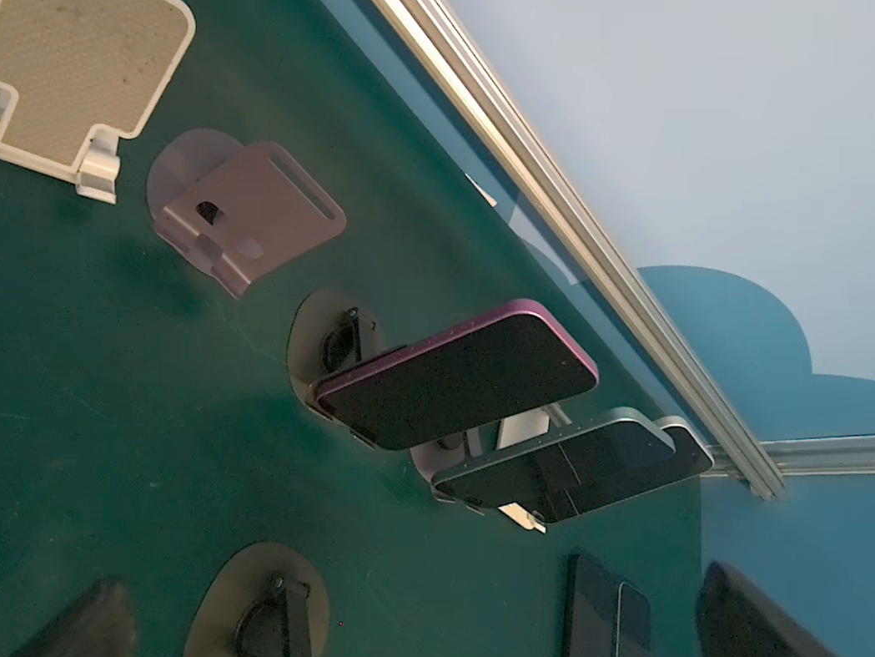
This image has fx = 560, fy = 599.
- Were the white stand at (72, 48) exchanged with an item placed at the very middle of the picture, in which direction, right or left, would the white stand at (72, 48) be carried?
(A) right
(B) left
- (A) right
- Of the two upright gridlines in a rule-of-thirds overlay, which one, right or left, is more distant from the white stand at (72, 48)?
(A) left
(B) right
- (B) right
